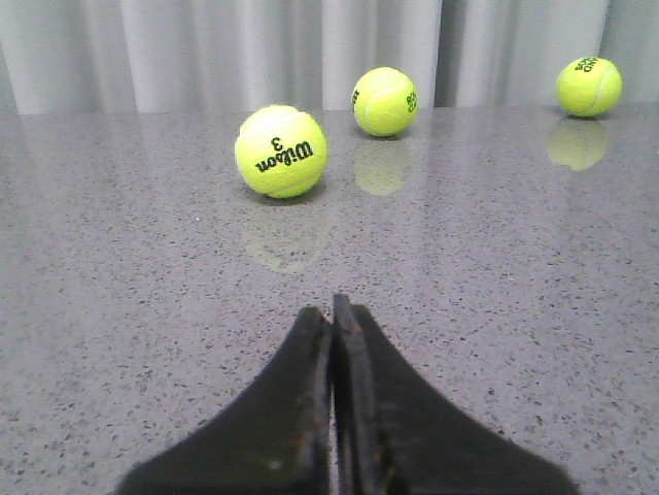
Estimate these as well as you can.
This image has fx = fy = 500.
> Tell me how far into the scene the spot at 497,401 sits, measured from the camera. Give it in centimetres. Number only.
20.3
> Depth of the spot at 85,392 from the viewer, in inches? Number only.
8.3
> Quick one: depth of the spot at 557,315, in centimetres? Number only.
25.3
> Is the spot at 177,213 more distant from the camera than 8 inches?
yes
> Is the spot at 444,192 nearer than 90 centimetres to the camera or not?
yes
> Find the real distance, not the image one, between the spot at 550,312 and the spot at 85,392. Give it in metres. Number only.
0.217
